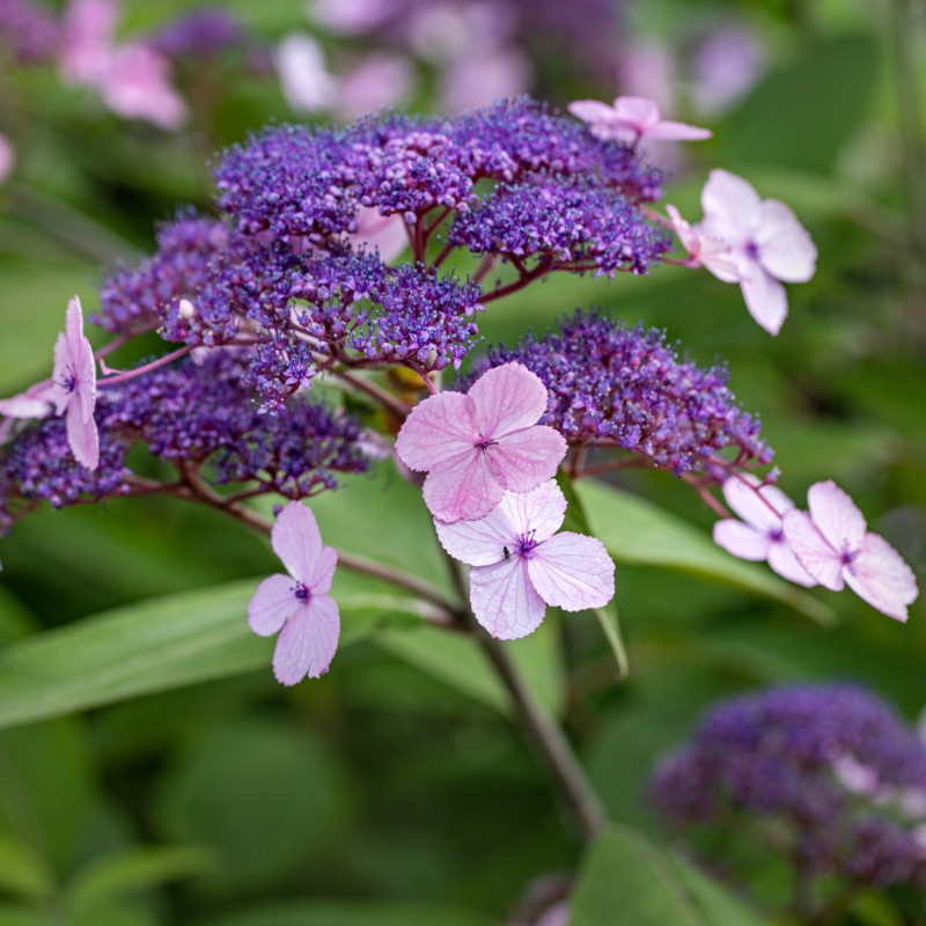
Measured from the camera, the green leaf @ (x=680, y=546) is 37.0 cm away.
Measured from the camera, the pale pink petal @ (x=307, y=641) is 28.0 cm away.
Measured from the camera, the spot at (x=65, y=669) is 34.9 cm away.
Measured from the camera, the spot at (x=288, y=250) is 29.9 cm away.
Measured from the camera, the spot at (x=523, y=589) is 27.3 cm away.
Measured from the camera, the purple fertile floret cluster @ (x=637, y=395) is 29.2 cm away.
